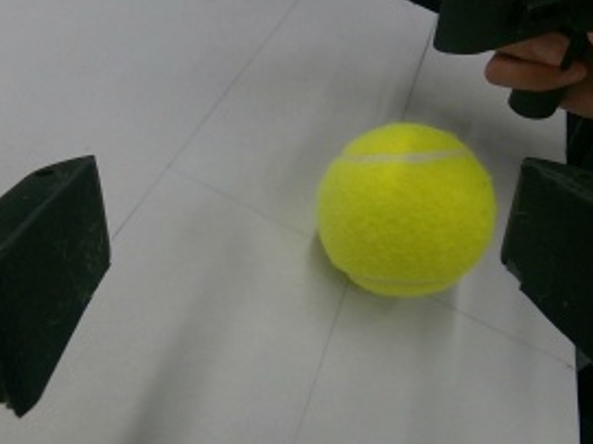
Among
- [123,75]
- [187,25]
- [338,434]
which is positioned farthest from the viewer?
[187,25]

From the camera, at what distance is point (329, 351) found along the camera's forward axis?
18.1cm

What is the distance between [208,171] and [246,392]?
0.327 feet

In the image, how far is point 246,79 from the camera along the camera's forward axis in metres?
0.262

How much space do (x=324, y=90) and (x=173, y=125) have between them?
0.315 ft

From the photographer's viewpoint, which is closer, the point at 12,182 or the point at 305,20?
the point at 12,182

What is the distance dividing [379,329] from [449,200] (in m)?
0.064

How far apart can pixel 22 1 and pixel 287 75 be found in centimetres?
14.7

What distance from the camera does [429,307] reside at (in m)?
0.208

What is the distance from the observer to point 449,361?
0.195 metres

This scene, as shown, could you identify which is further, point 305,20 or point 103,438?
point 305,20

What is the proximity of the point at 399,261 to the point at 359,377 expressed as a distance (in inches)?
1.95

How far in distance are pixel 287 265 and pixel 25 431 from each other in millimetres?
108

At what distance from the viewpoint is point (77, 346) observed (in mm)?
153

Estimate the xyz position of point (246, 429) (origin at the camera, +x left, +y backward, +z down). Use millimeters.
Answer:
(17, -155, 68)

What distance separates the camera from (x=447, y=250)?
0.523 ft

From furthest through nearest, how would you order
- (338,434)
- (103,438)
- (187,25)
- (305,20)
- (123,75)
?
(305,20) → (187,25) → (123,75) → (338,434) → (103,438)

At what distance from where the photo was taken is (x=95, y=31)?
0.248 m

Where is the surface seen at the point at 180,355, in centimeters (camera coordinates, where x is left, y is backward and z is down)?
(4.0, -16.2, 4.6)

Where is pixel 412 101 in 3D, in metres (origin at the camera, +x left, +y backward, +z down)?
(-0.071, -0.298, -0.075)

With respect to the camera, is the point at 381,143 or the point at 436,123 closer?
the point at 381,143

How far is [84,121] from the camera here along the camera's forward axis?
8.27 inches

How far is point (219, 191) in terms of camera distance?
0.210 metres
